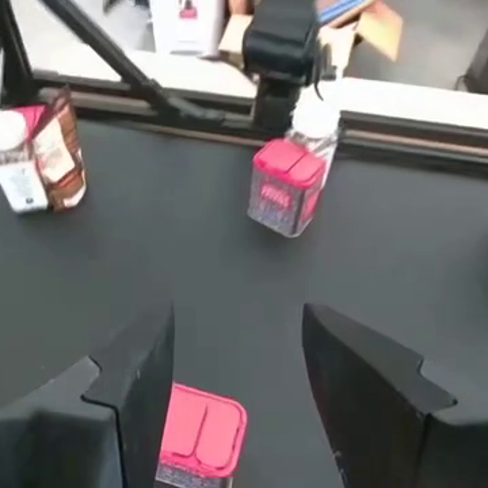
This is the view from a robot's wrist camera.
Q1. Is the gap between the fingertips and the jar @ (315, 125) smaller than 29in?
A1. Yes.

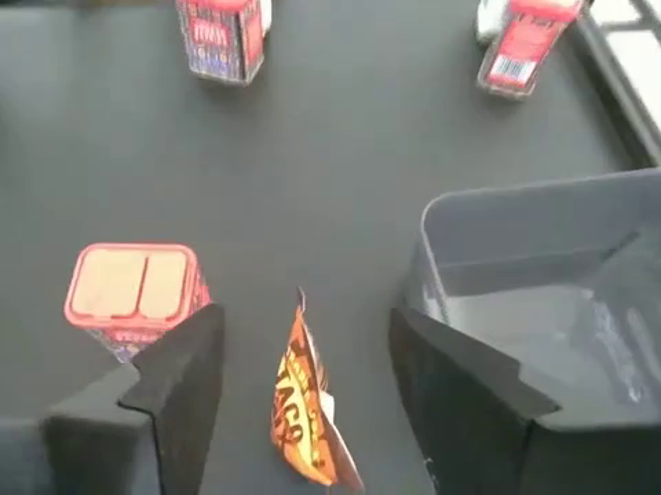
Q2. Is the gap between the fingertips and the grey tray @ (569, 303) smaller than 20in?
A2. Yes.

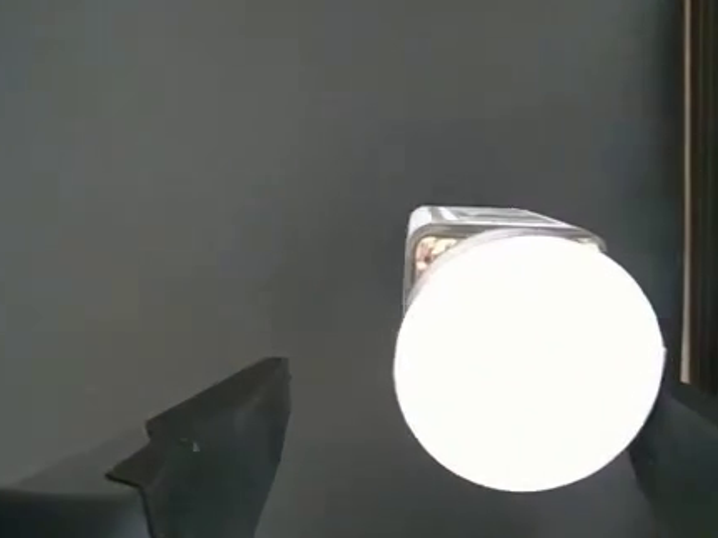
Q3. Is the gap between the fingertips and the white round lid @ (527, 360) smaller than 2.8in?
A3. Yes.

